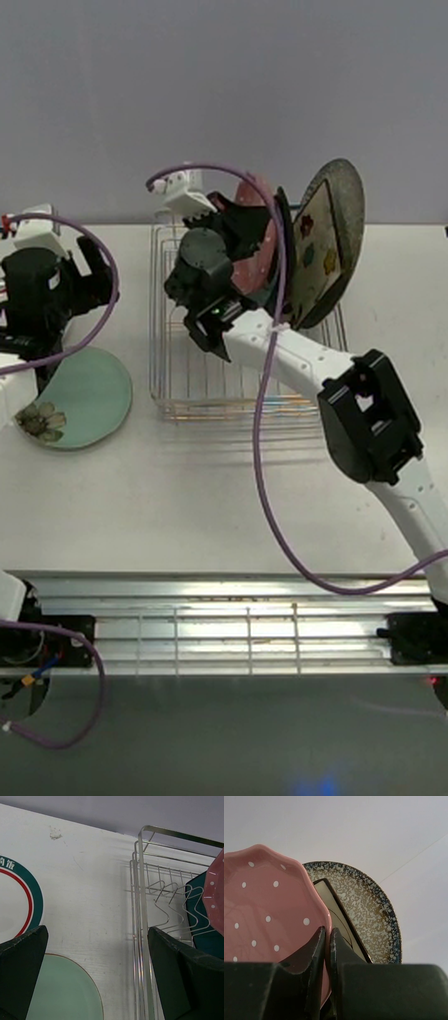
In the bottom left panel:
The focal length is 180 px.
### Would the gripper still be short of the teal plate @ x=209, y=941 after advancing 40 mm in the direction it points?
yep

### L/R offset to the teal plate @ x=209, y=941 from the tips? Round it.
right 8 in

